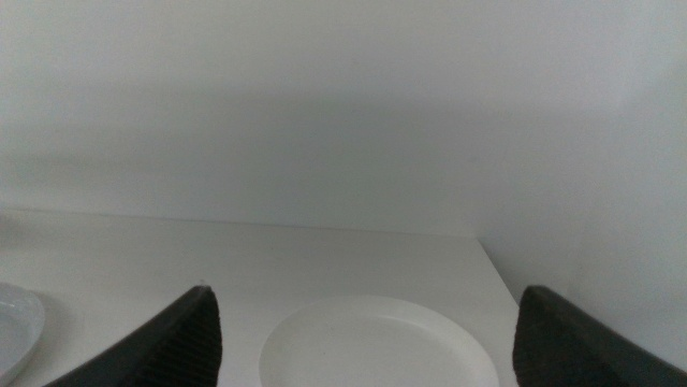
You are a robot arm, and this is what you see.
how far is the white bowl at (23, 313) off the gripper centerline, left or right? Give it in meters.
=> left by 0.285 m
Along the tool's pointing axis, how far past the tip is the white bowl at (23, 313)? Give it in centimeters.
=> 25.7 cm
